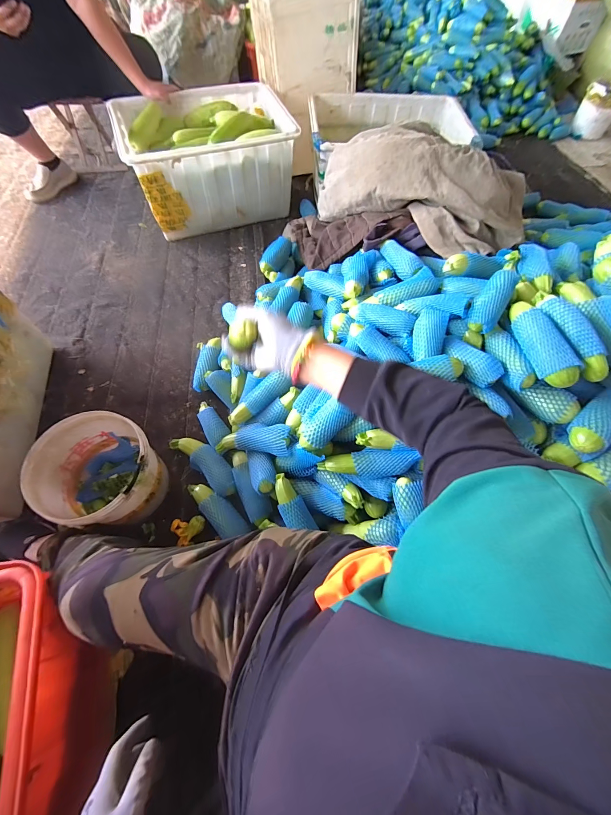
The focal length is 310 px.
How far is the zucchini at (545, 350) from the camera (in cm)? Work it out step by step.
Edge pixels: (515, 302), (570, 386)
Real size ≈ 22.2 cm
Size in pixels = sqrt((570 - 515)^2 + (386 - 302)^2) = 100 px
Depth = focal length * real size / size in pixels = 310 * 22.2 / 100 = 68.8 cm
